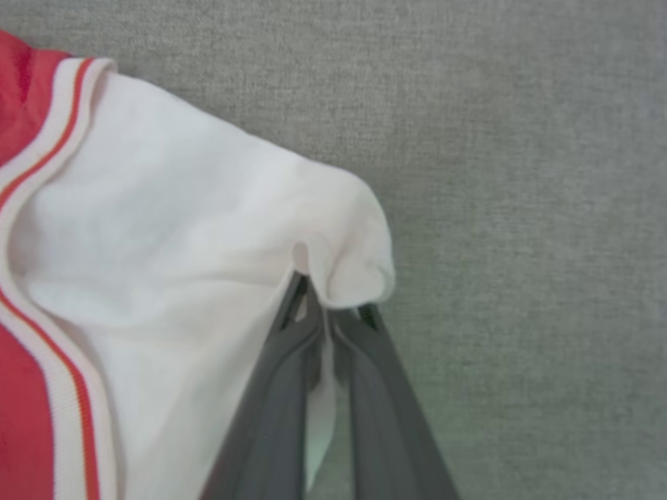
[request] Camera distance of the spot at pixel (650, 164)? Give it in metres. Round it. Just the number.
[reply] 0.13
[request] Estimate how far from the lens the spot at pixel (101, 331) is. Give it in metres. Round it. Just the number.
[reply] 0.11
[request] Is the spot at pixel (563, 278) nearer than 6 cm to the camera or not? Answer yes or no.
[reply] No
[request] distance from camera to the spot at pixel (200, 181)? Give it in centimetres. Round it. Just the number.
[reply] 11
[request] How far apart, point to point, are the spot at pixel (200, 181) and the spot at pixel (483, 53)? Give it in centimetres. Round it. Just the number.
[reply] 10
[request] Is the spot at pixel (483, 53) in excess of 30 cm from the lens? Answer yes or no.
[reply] No
